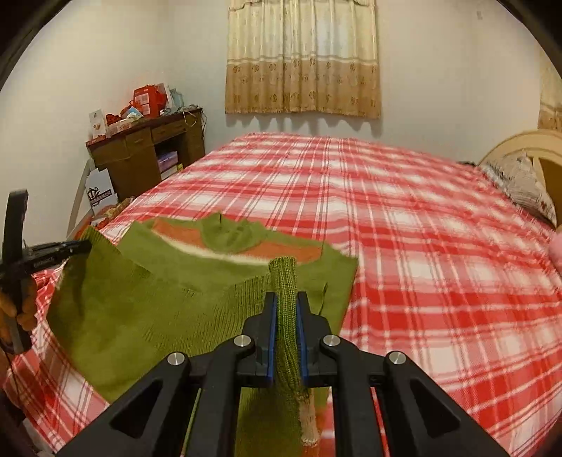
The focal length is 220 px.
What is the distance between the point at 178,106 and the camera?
1.834 meters

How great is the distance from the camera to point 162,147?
1755 mm

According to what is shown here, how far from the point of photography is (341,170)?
0.686m

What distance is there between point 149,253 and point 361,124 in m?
2.106

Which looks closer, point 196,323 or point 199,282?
point 196,323

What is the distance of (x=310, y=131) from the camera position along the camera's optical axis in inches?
76.53

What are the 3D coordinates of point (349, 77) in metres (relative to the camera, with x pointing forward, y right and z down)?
(1.475, 0.609, -1.498)

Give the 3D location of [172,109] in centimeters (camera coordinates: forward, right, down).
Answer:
(173.6, -116.5, -139.8)

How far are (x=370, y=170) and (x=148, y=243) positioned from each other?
0.718 metres

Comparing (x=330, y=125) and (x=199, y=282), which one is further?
(x=330, y=125)

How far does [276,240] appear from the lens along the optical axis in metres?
0.384

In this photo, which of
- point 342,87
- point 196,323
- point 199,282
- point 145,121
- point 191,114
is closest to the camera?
point 196,323

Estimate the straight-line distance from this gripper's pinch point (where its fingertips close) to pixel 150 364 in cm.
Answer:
16.2

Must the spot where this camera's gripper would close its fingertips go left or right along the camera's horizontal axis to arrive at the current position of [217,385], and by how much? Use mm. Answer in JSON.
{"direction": "left", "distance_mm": 20}

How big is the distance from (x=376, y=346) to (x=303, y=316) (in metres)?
0.191

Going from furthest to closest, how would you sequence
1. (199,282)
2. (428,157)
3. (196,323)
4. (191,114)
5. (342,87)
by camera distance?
(191,114), (342,87), (428,157), (199,282), (196,323)

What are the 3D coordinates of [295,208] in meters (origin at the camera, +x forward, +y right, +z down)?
(0.479, 0.028, -0.076)

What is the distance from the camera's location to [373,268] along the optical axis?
32.8cm

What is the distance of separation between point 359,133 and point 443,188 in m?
1.499

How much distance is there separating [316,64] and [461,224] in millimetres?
1899

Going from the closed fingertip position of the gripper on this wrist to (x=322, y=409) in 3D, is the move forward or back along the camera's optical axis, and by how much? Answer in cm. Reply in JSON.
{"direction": "forward", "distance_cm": 3.5}

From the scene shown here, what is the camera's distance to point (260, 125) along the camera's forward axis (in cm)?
201.0

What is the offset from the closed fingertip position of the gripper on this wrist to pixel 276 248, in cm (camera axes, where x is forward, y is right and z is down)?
(23.9, -1.1, -2.6)

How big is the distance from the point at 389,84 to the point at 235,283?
2.194 meters

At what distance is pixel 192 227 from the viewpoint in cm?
41.3

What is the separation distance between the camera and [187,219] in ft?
1.461
